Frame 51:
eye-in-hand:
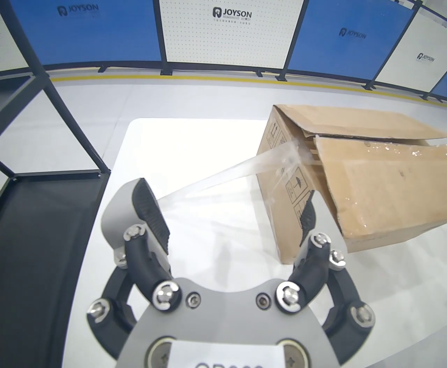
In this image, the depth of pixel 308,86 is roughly 2.154 m.
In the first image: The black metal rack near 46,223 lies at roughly 0.465 m from the camera.
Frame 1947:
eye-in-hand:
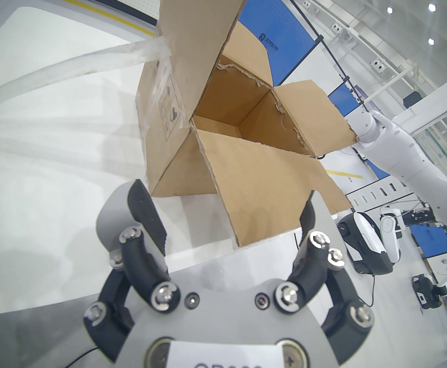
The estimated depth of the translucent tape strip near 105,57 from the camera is 0.175 m.
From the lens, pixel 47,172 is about 0.206 m away.
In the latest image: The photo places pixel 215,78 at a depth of 0.367 m.
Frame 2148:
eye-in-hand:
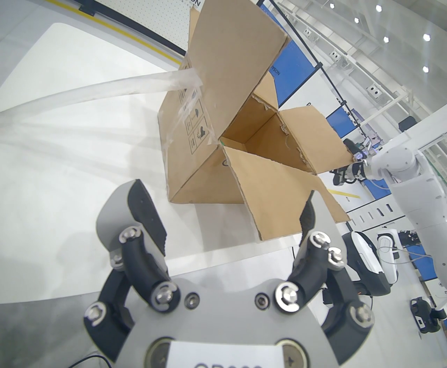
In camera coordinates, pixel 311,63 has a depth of 2.505 m.
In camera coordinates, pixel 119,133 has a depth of 0.311 m.
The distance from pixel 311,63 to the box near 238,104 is 3.214 m.
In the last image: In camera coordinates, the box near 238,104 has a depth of 0.173 m.
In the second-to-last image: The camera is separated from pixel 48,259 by 0.170 m.
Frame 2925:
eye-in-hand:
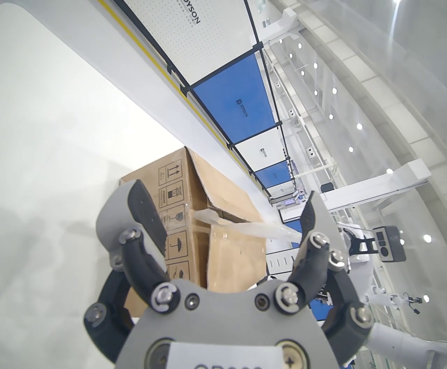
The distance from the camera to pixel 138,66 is 1.548 m.
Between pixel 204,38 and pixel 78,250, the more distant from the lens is pixel 204,38.
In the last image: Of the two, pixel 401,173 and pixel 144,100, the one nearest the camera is pixel 144,100.
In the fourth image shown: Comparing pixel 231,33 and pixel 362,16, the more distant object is pixel 362,16.
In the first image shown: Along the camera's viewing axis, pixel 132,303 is 0.240 m out.
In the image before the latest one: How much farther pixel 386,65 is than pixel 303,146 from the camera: 4.621 m.
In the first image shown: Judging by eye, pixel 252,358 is 0.046 m from the camera.
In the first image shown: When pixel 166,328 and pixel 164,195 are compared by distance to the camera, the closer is pixel 166,328.
